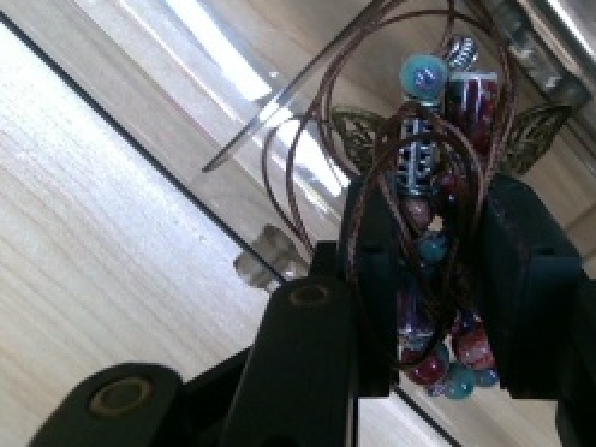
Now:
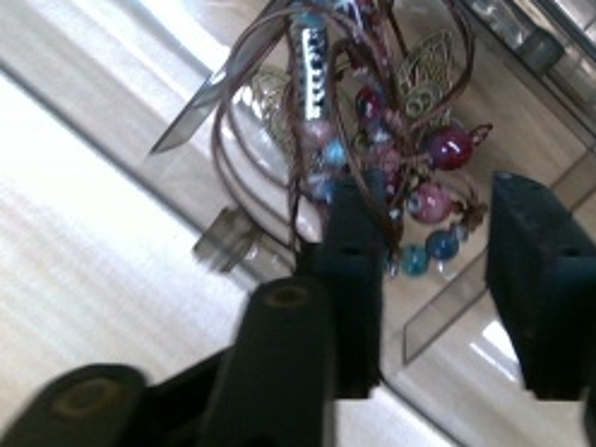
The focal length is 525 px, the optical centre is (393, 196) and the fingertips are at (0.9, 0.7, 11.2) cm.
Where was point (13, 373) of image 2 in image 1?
[33, 358]
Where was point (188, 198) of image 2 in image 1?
[233, 213]
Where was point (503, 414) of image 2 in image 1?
[498, 424]
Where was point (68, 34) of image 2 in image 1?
[113, 36]
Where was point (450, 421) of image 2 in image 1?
[449, 428]
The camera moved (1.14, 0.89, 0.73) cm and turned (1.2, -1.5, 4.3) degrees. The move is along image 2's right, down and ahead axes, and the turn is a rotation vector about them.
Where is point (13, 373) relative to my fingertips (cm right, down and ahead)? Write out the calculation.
In image 1: (33, 358)
Lens distortion: small
Without the rotation = (33, 358) rotated by (-1.2, 1.5, -4.3) degrees = (64, 393)
Shift in x = 64 - 13 = 51 px
Pixels from centre = 64 - 393 = -329 px
Depth = (focal length × move right - pixels from centre × move ahead) / shift = (525 × 1.14 - (-329) × 0.73) / 51 = (598.5 - (-240.17)) / 51 = 838.67 / 51 = 16.4 cm
Right of the camera = (x - centre x) × depth / focal length = (13 - 393) × 16.4 / 525 = -11.9 cm
Down from the camera = (y - centre y) × depth / focal length = (373 - 196) × 16.4 / 525 = 5.5 cm
Offset = (right, down, depth) - fingertips = (-11.9, 5.5, 16.4) - (0.9, 0.7, 11.2) = (-12.8, 4.8, 5.2) cm
Would the fingertips close on that exact spot? no
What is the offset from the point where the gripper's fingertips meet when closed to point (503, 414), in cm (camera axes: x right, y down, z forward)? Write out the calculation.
In image 1: (498, 424)
Lens distortion: small
Without the rotation = (498, 424) rotated by (-1.2, 1.5, -4.3) degrees = (531, 429)
Shift in x = 531 - 503 = 28 px
Pixels from centre = 531 - 393 = 138 px
Depth = (focal length × move right - pixels from centre × move ahead) / shift = (525 × 1.14 - 138 × 0.73) / 28 = (598.5 - 100.74) / 28 = 497.76 / 28 = 17.8 cm
Right of the camera = (x - centre x) × depth / focal length = (503 - 393) × 17.8 / 525 = 3.7 cm
Down from the camera = (y - centre y) × depth / focal length = (414 - 196) × 17.8 / 525 = 7.4 cm
Offset = (right, down, depth) - fingertips = (3.7, 7.4, 17.8) - (0.9, 0.7, 11.2) = (2.8, 6.7, 6.6) cm
Would the fingertips close on that exact spot? no
